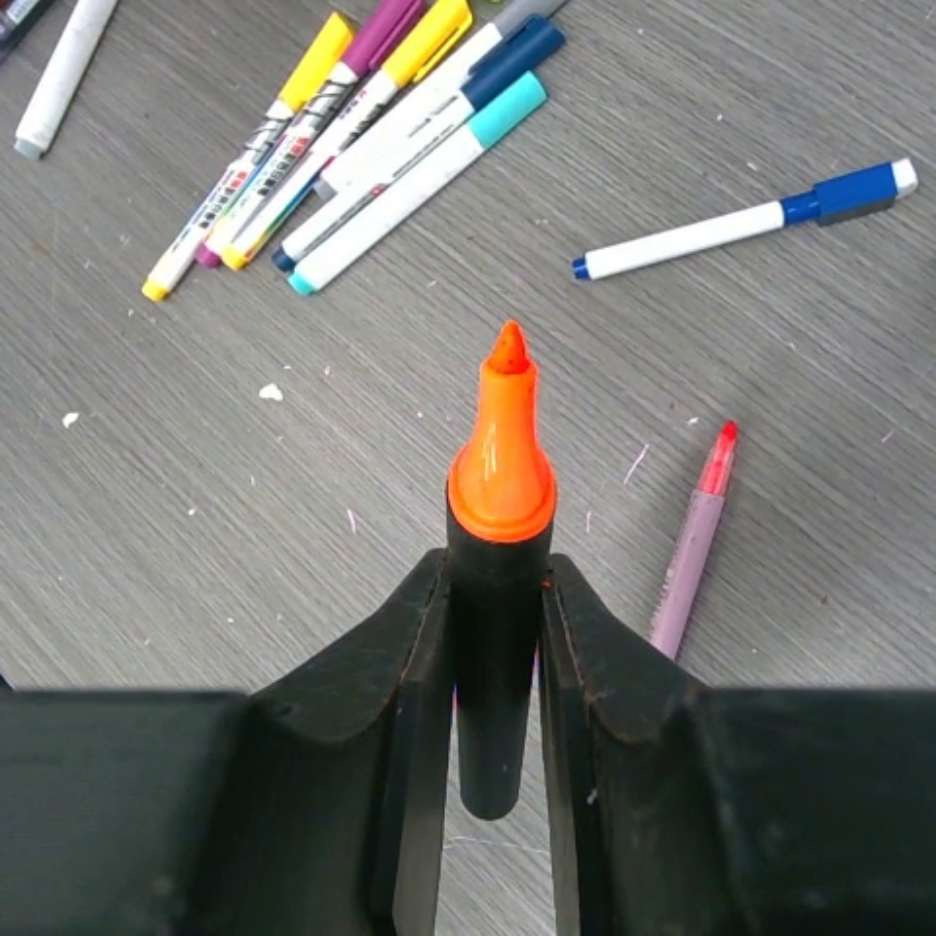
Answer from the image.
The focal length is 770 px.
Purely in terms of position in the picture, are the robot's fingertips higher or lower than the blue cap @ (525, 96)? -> Lower.
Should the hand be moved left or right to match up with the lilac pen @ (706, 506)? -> right
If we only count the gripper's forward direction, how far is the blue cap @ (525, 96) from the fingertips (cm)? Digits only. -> 20.5
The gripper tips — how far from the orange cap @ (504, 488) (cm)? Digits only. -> 4.3
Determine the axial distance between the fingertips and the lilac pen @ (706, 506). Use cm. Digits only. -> 7.5
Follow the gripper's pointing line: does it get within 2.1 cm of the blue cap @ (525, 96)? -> Yes.
